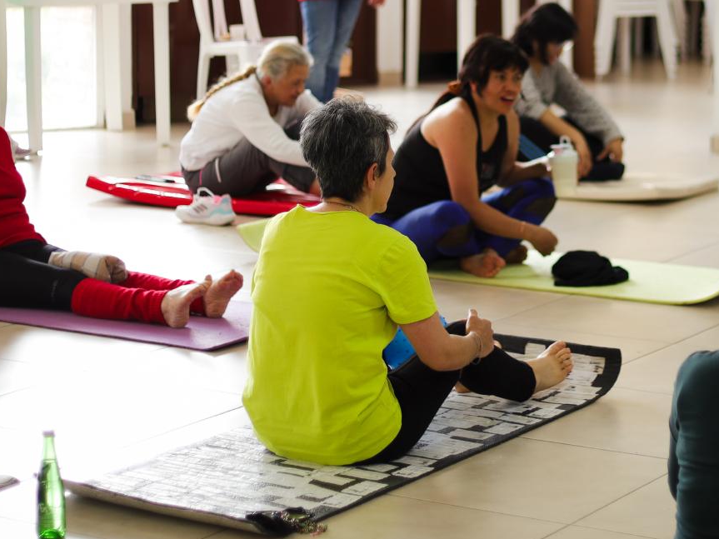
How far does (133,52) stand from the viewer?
368 inches

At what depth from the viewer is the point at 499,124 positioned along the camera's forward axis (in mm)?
4992

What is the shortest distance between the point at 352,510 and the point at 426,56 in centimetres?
929

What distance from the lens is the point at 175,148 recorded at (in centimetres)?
831

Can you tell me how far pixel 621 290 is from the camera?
481 centimetres

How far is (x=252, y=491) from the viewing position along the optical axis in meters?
2.99

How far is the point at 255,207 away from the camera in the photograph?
6.32 m

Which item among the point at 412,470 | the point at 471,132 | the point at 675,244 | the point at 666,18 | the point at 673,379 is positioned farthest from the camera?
the point at 666,18

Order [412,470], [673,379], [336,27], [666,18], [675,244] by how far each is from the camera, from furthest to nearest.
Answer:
[666,18] > [336,27] > [675,244] > [673,379] > [412,470]

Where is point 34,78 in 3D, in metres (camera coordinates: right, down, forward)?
(-1.63, -0.96, 8.08)

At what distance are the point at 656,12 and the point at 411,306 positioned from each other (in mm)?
10014

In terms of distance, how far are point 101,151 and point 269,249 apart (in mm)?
5269

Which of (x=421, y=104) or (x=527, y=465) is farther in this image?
(x=421, y=104)

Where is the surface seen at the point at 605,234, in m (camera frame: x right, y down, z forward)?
(0.93, -0.13, 5.89)

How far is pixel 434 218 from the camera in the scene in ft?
16.1

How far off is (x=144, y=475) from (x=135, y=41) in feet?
21.6

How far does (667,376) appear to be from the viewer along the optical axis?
151 inches

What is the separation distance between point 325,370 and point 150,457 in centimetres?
48

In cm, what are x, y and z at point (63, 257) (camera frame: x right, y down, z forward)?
(-86, -3, 466)

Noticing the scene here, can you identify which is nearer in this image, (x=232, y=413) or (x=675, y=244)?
(x=232, y=413)

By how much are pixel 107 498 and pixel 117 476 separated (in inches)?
4.9

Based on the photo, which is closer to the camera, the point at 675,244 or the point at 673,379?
the point at 673,379

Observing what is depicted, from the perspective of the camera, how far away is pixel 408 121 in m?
9.32
